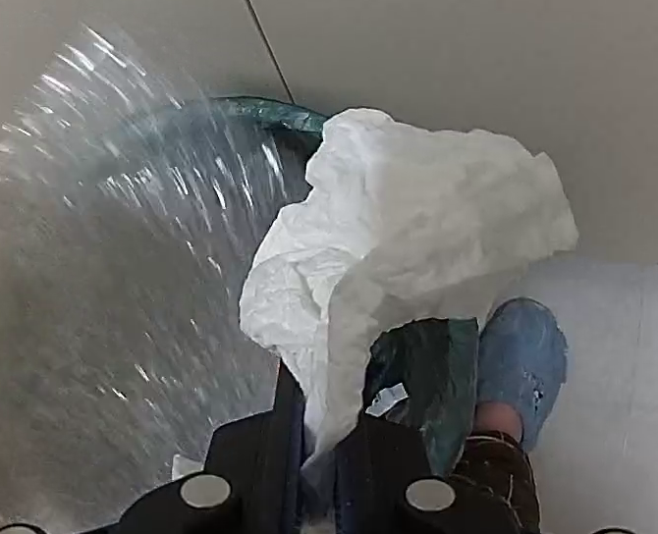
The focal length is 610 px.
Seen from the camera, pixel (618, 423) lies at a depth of 64 centimetres.
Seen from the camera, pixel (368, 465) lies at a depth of 9 centimetres.
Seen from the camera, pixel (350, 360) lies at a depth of 10 centimetres.
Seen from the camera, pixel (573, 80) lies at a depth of 22 centimetres.
